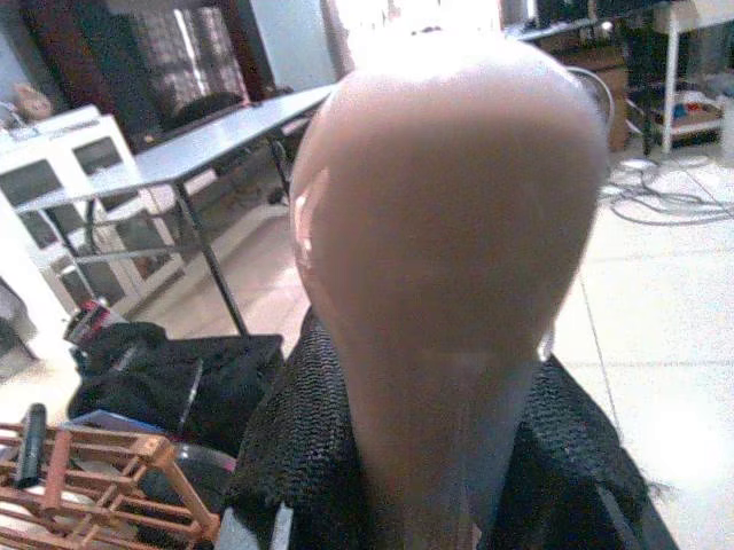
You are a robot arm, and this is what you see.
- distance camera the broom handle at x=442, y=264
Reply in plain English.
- The broom handle at x=442, y=264 lies at roughly 5.8 cm from the camera.
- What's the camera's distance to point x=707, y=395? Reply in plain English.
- The picture puts point x=707, y=395 at a depth of 101.5 cm.
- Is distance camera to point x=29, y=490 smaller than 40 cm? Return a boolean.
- False
